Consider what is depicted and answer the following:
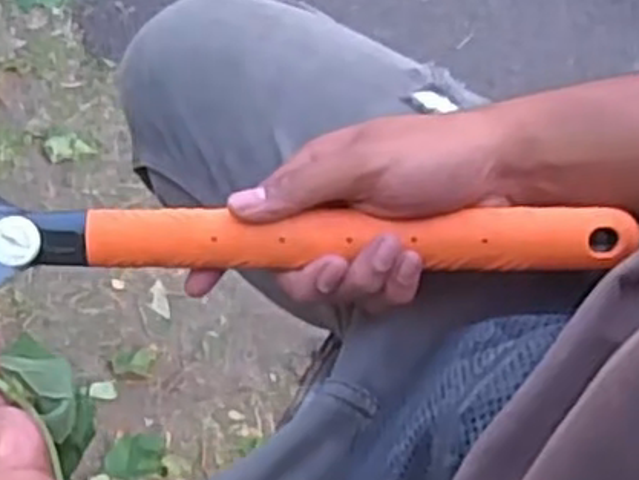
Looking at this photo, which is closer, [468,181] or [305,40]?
[468,181]

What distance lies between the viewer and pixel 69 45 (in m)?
2.582

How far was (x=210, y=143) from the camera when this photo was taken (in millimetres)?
580

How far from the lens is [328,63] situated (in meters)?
0.576

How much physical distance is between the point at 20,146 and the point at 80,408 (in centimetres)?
210.2

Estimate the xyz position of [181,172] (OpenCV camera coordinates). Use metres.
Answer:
(-0.088, -0.043, 0.601)

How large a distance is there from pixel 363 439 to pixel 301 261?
0.328 feet

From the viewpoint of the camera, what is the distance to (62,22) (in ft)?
8.574

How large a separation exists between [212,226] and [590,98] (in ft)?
0.625

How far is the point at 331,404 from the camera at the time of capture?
480 mm

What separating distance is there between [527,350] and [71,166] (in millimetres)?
2181

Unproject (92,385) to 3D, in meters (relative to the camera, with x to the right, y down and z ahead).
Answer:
(-0.538, 0.346, 2.191)

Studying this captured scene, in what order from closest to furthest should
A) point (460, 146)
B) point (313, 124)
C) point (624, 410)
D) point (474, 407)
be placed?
1. point (624, 410)
2. point (474, 407)
3. point (460, 146)
4. point (313, 124)

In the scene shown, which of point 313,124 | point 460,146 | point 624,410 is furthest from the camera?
point 313,124

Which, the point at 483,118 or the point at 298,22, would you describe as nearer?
the point at 483,118

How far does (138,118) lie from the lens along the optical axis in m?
0.621

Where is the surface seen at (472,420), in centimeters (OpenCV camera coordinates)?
(6.1, 7.4, 39.6)

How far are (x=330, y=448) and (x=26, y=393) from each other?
0.164m

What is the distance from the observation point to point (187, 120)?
0.589m

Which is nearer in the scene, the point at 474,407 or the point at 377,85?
the point at 474,407

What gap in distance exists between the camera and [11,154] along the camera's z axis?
2.464 m

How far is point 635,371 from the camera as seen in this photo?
0.320 m

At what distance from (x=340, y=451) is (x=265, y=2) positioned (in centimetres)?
29.9
